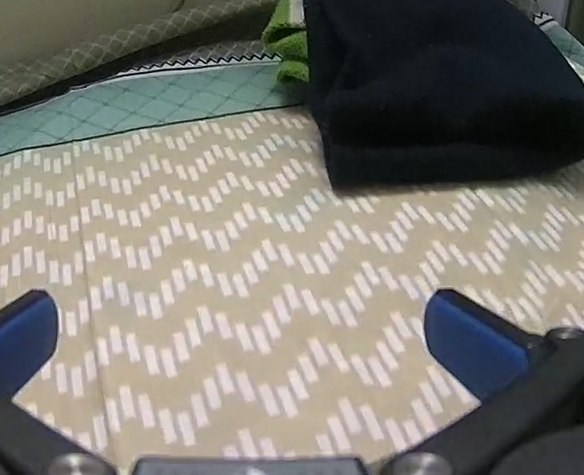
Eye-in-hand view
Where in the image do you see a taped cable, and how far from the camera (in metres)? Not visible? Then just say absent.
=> absent
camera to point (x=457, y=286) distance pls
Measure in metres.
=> approx. 0.276 metres
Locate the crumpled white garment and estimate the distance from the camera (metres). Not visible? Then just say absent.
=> absent
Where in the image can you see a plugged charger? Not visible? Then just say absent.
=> absent
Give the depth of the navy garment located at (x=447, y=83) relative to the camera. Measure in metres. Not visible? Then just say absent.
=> approx. 0.352 metres
